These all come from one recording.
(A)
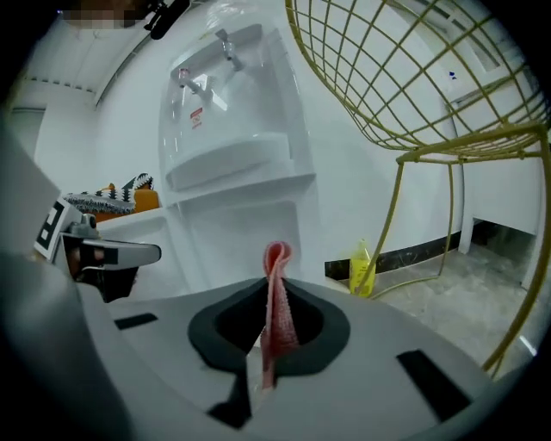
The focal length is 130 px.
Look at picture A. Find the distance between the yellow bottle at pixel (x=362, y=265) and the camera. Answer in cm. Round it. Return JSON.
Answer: {"result_cm": 35}
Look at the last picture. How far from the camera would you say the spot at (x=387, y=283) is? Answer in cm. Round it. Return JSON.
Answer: {"result_cm": 38}
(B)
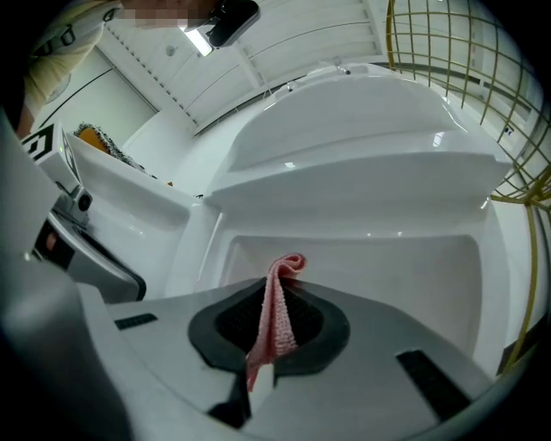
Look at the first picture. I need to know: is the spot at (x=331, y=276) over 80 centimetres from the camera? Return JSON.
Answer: {"result": false}
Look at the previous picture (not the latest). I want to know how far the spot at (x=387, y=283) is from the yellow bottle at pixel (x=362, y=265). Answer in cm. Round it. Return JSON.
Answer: {"result_cm": 20}
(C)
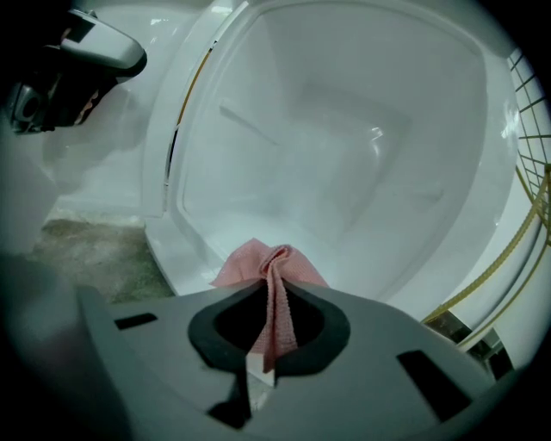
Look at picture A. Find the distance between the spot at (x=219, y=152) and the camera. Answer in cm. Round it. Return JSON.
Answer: {"result_cm": 14}
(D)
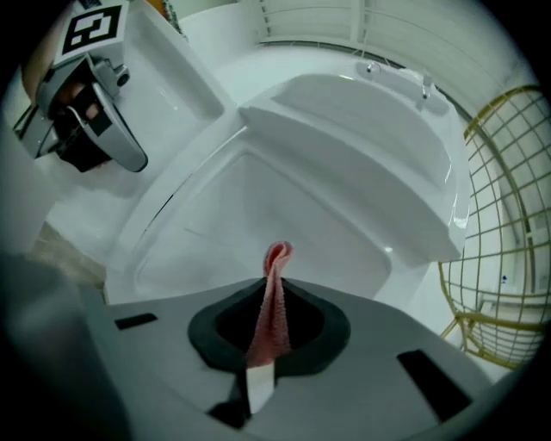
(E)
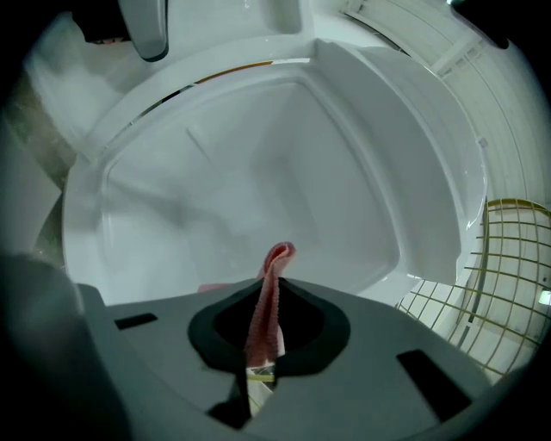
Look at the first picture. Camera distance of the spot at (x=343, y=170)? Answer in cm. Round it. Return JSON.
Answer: {"result_cm": 39}
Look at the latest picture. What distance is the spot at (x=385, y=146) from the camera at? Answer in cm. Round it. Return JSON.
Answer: {"result_cm": 9}
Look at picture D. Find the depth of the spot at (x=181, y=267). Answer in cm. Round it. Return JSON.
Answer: {"result_cm": 22}
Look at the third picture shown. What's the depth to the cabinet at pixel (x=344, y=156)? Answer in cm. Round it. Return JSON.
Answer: {"result_cm": 19}
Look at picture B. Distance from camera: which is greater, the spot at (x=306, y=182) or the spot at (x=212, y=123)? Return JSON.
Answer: {"result": "spot at (x=212, y=123)"}
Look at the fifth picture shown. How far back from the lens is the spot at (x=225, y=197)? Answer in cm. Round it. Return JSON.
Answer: {"result_cm": 26}
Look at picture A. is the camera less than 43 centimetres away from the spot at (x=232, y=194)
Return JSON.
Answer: {"result": true}
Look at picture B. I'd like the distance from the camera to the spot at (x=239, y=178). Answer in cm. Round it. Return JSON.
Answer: {"result_cm": 11}
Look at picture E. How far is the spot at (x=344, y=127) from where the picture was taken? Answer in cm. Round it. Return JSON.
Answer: {"result_cm": 10}
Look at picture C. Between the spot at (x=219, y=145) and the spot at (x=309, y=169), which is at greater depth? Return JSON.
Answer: {"result": "spot at (x=309, y=169)"}
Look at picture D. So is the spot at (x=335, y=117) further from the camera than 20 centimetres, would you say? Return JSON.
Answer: {"result": false}
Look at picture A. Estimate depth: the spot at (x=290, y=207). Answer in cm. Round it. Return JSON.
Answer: {"result_cm": 22}
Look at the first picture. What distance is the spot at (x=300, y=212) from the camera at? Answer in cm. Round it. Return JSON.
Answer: {"result_cm": 21}
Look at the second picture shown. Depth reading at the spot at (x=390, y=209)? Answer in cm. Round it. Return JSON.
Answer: {"result_cm": 8}
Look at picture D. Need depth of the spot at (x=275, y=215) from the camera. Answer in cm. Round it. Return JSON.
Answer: {"result_cm": 31}
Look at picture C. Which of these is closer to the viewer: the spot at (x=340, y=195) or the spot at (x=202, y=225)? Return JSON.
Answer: {"result": "spot at (x=202, y=225)"}
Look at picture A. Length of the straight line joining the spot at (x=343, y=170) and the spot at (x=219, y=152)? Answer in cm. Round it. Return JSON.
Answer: {"result_cm": 40}
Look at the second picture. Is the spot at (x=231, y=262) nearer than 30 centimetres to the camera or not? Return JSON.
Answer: {"result": true}
